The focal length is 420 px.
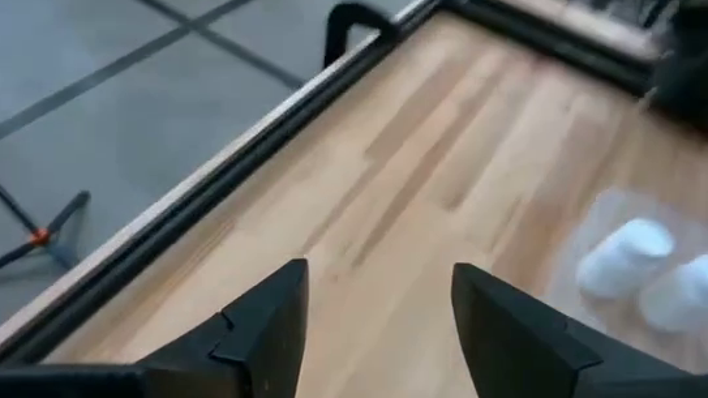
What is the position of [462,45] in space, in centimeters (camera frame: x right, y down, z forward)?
(16.1, -22.9, 63.7)

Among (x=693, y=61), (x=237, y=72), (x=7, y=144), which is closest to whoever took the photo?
(x=693, y=61)

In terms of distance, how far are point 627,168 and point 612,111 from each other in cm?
11.0

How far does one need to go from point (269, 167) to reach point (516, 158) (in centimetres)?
28.6

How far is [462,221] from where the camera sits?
1.425 feet

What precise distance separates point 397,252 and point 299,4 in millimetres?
2520

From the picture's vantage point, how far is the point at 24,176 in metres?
1.593

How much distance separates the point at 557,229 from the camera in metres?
0.441

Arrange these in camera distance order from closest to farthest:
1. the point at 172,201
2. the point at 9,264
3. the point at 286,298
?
the point at 286,298 → the point at 172,201 → the point at 9,264

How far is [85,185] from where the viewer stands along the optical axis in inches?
62.90

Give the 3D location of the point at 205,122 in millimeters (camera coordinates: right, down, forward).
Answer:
(-661, -341, 1874)

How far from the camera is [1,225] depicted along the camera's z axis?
1457mm

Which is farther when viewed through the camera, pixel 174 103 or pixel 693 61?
pixel 174 103

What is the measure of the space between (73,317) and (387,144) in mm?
346

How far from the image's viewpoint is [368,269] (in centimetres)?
38.9

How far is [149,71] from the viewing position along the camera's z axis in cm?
204.3

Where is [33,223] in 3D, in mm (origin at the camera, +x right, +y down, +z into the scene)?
(-1125, 87, 1449)

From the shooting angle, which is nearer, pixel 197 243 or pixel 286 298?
pixel 286 298

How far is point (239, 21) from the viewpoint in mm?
2397

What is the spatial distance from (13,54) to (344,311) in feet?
7.990

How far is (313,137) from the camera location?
486 mm

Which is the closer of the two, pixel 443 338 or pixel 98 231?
pixel 443 338

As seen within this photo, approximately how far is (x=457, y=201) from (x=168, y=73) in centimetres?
198.4
